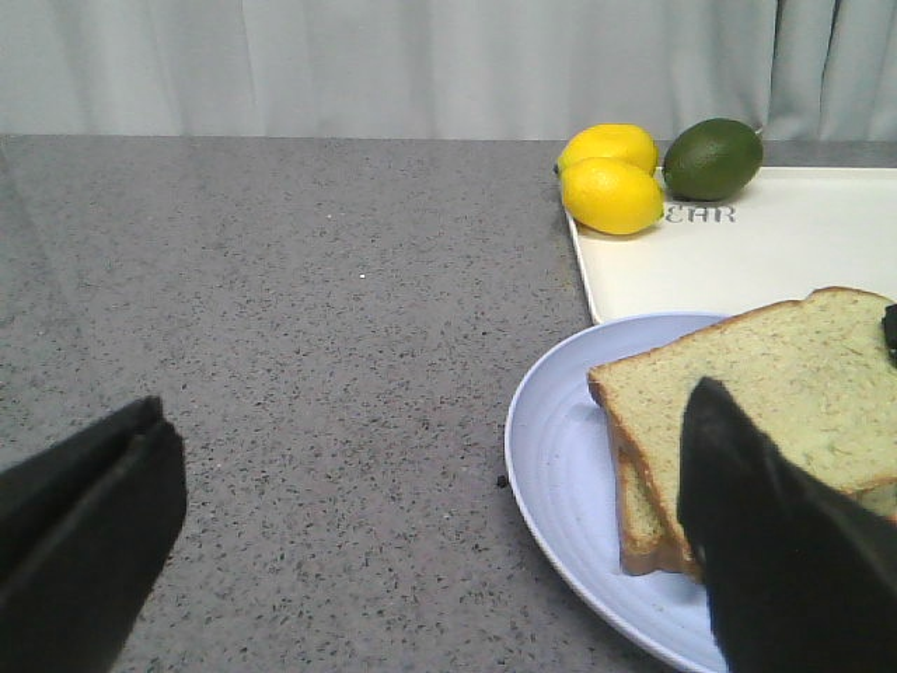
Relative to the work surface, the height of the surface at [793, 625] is 19.1 cm.
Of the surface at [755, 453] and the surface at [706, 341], the surface at [706, 341] is lower.
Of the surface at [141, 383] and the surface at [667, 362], the surface at [667, 362] is higher.
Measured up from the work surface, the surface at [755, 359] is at 6.3 cm.
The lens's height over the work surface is 26.2 cm.
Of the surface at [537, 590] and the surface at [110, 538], the surface at [110, 538] is higher.
